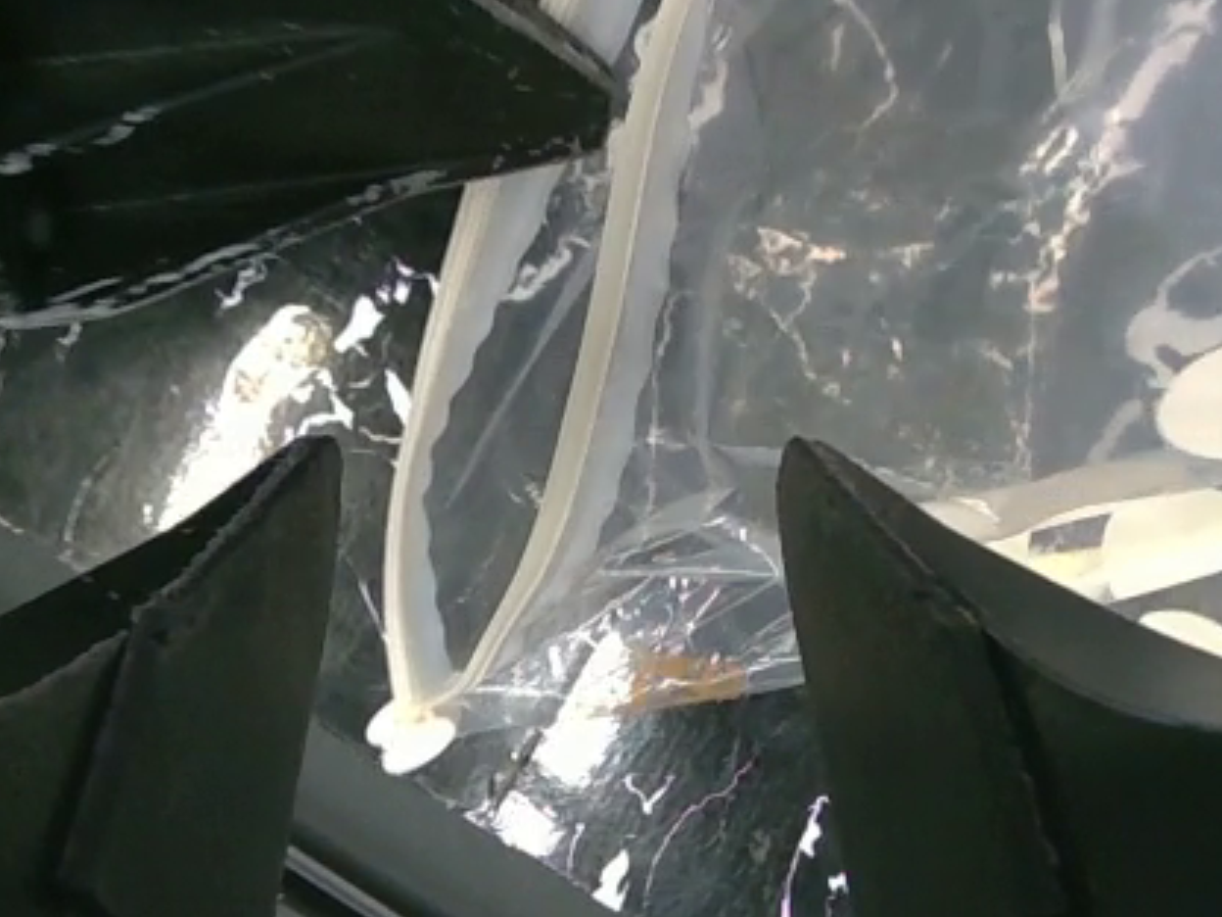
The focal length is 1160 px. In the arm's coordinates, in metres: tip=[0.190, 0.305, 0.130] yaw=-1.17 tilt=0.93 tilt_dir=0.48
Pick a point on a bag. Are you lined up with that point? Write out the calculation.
Bag: pixel (1050, 151)
Spot straight below the gripper: (621, 429)
Gap right in the picture: about 0.098 m
Gap up in the picture: about 0.063 m
Picture right, in the arm's axes = (cos(yaw), sin(yaw)) = (cos(-1.17), sin(-1.17)) = (0.390, -0.921)
Picture up, in the arm's axes = (-sin(yaw), cos(yaw)) = (0.921, 0.390)
Move = gap right * picture right + gap up * picture up = 0.098 * (0.390, -0.921) + 0.063 * (0.921, 0.390) = (0.096, -0.066) m
Goal = tip + move = (0.190, 0.305) + (0.096, -0.066) = (0.286, 0.239) m
Length of the move = sqrt(0.096^2 + (-0.066)^2) = 0.116 m
Lined up (within 0.02 m)? 0.116 >= 0.02, so no
